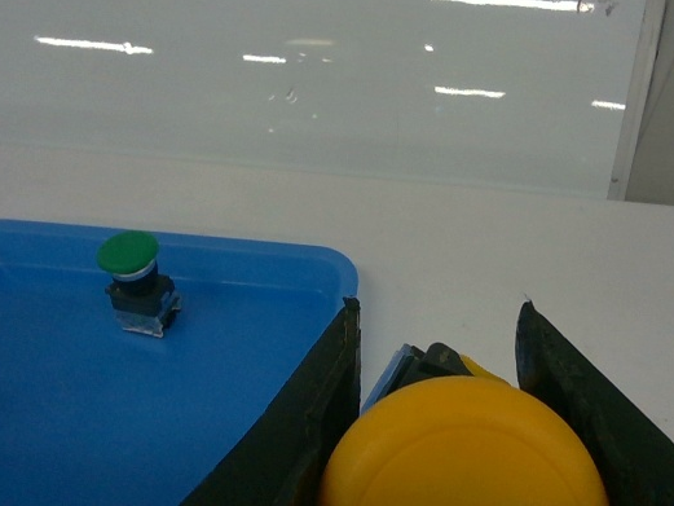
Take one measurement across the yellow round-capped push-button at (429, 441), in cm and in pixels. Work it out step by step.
True size ≈ 3.1 cm
Endpoints: (340, 441), (580, 441)
Apparent size = 580 - 340 = 240 px
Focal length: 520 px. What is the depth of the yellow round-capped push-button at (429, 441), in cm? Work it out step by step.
Depth = focal length × true size / apparent size = 520 × 3.1 / 240 = 6.7 cm
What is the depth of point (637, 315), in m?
0.434
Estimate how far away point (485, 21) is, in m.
0.524
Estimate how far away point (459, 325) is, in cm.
41.1
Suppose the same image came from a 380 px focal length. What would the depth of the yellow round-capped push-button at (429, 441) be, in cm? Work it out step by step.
Depth = focal length × true size / apparent size = 380 × 3.1 / 240 = 4.9 cm
